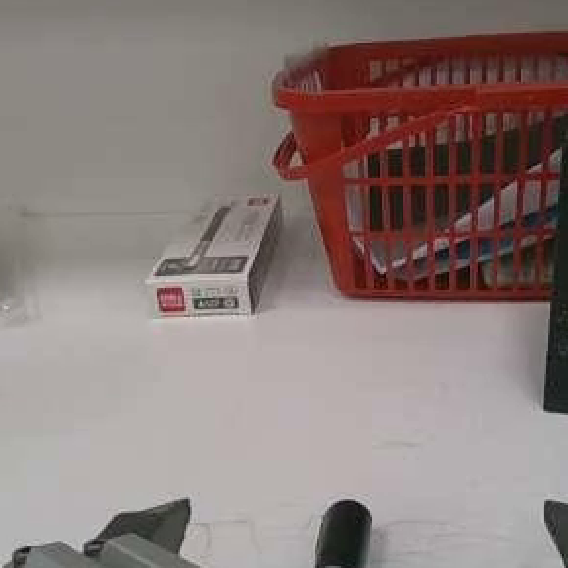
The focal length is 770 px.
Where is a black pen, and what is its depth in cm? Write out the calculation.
Pixel: (345, 541)
Edges: (319, 538), (369, 546)
Size in the image = √((369 − 319)² + (546 − 538)²) = 51 px
Real size ≈ 1.6 cm
Depth = focal length × real size / size in the image = 770 × 1.6 / 51 = 24.2 cm
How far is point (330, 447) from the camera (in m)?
0.305
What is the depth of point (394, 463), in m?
0.295
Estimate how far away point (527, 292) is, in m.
0.406
